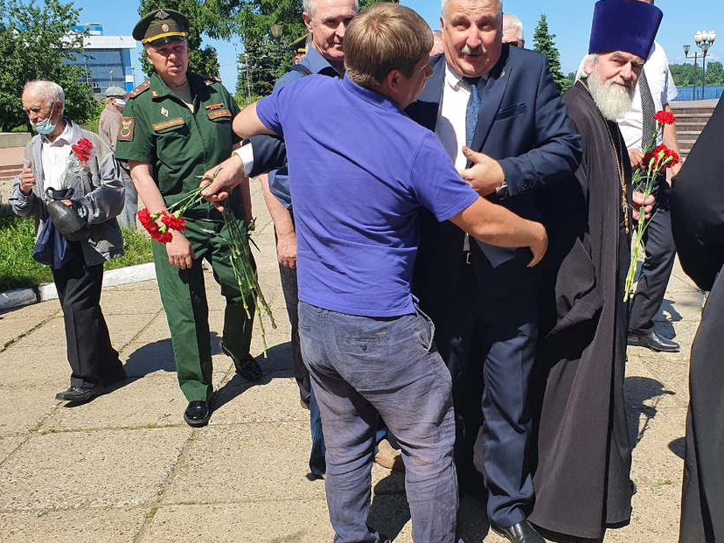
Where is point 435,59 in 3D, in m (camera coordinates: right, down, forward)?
(0.27, -0.79, 2.87)

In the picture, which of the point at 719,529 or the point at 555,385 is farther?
the point at 555,385

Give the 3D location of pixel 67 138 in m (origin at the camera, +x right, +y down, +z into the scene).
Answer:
(-1.80, -0.81, 4.90)

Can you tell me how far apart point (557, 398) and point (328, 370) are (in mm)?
1052

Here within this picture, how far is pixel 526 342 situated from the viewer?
2902 millimetres

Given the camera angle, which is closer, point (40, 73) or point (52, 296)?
point (52, 296)

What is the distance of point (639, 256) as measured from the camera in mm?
3792

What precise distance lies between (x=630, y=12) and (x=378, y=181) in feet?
4.38

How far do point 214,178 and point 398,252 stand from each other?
1066 mm

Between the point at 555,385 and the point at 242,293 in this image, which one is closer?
the point at 555,385

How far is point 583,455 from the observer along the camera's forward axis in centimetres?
295

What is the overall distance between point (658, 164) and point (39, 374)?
14.4 feet

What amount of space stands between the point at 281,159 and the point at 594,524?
1903 millimetres

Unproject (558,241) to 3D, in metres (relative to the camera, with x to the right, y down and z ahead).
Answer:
(0.76, -0.11, 2.93)

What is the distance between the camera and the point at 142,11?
62.4 metres

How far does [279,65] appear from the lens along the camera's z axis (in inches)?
1348

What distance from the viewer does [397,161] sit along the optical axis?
2.24 meters

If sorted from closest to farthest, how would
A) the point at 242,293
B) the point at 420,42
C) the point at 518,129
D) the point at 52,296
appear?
the point at 420,42 → the point at 518,129 → the point at 242,293 → the point at 52,296

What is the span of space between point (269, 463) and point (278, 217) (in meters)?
1.26

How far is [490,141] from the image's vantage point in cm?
271

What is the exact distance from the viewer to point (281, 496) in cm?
358

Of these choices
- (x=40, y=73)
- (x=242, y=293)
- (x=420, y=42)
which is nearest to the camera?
(x=420, y=42)

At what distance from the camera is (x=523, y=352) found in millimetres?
2902
